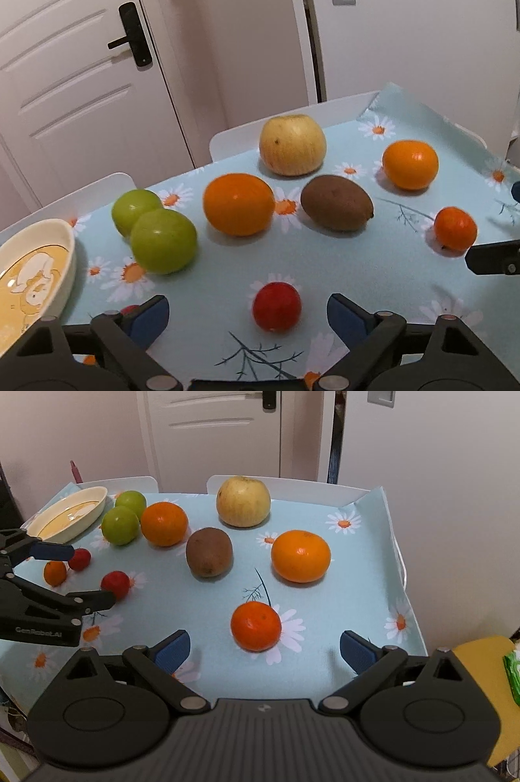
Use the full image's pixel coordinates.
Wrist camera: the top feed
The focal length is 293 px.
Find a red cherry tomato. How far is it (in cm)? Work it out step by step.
Pixel: (276, 306)
Endpoints: (274, 332), (279, 281)
Size in the image = sqrt((279 - 274)**2 + (332 - 281)**2) = 51 px
True size ~ 3.2 cm
Depth = focal length * true size / size in the image = 293 * 3.2 / 51 = 18.4 cm
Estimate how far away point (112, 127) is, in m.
1.056
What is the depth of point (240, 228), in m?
0.237
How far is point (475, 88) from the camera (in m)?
0.514
